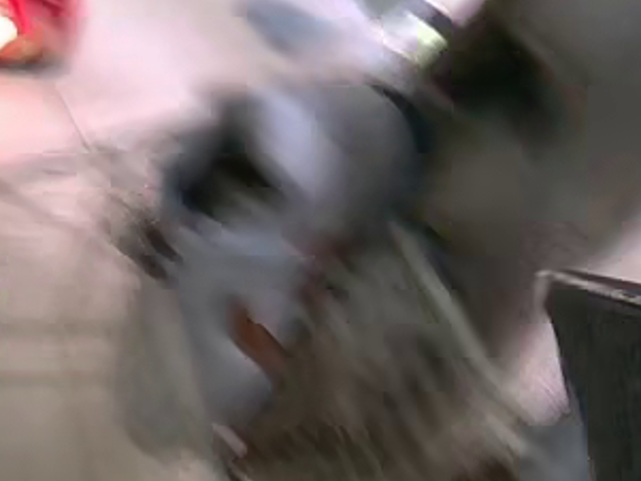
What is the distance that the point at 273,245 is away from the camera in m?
0.26

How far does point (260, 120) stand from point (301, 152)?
0.59 inches

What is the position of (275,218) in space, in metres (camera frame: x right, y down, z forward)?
(-0.014, -0.007, 0.251)

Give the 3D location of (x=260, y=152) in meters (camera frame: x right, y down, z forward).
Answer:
(-0.018, -0.026, 0.245)

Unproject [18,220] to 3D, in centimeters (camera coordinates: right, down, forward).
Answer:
(-17.5, -1.3, 46.6)

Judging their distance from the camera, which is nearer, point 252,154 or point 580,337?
point 580,337

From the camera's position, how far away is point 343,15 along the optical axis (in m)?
0.74

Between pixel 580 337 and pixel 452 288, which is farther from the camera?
pixel 452 288

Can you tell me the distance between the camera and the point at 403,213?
26.8 centimetres

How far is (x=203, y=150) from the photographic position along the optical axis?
0.850ft

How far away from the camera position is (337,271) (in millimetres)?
274

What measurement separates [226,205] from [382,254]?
52 millimetres

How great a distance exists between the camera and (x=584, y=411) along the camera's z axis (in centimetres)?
10.0

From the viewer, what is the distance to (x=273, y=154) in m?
0.24

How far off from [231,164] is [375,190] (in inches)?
1.82

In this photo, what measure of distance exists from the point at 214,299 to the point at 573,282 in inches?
6.77

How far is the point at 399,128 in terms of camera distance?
10.73 inches

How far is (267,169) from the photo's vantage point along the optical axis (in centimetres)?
24.6

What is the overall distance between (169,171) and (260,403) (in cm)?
9.0
